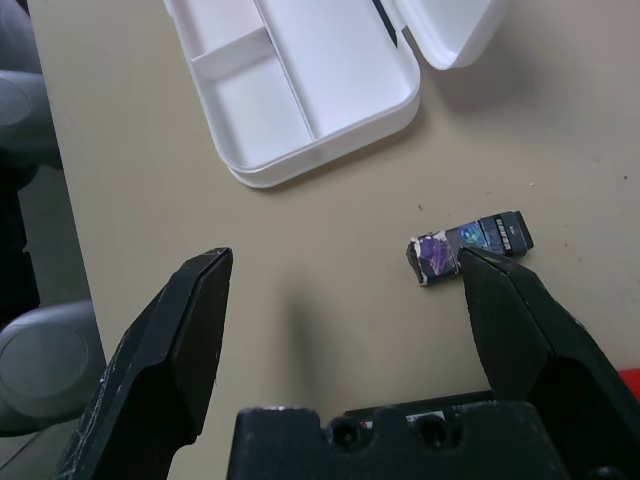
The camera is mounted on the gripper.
Depth to the spot at pixel x=115, y=379, please.

0.071 metres

Give the 3D distance separating the spot at pixel x=388, y=465 and the spot at pixel x=75, y=342.

0.330 metres

What distance is the spot at pixel x=241, y=105 from the camera at?

0.180 metres

What's the camera-distance offset of the spot at pixel x=449, y=253 beyond the spot at pixel x=388, y=465?

0.087 metres

Please report how much more distance separates the camera from the spot at pixel x=75, y=342 than from the spot at pixel x=355, y=25.

0.136 metres

How much distance lies between the spot at pixel x=355, y=25 and the spot at pixel x=241, y=105, point to point?

0.063 metres

Length of the straight line joining the spot at pixel x=449, y=253 and the spot at pixel x=115, y=379?

0.112 metres

Depth reading at the spot at pixel x=416, y=392?

0.146 metres

